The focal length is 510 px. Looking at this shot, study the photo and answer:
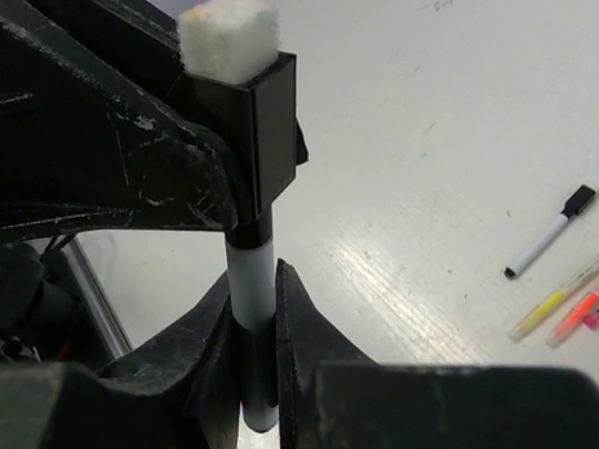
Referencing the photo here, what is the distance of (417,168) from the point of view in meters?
0.515

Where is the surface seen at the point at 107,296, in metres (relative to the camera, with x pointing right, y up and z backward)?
(-0.217, -0.081, -0.566)

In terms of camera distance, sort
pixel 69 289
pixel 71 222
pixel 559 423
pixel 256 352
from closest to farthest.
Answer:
1. pixel 559 423
2. pixel 71 222
3. pixel 256 352
4. pixel 69 289

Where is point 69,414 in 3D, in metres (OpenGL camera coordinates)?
(-0.016, -0.013, -0.035)

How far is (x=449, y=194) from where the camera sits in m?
0.489

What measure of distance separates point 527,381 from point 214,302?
84mm

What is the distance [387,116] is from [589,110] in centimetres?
19.2

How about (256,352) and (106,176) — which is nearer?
(106,176)

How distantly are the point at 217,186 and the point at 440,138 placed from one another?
480 millimetres

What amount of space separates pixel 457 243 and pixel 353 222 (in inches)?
4.00

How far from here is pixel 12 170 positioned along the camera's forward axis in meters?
0.097

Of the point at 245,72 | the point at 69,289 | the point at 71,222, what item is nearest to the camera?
the point at 245,72

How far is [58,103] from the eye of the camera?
7.9 centimetres

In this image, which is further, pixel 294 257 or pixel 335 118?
pixel 335 118

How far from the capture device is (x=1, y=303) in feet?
1.450

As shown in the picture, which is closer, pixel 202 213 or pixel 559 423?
pixel 559 423

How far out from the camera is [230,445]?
11.0 centimetres

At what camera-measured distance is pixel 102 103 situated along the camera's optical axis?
75mm

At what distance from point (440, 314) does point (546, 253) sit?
102 millimetres

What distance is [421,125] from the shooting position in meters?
0.538

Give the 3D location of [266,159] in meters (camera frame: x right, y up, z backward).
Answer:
(-0.005, 0.010, -0.078)

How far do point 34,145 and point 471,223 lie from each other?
0.431 meters

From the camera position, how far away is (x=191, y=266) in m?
0.546
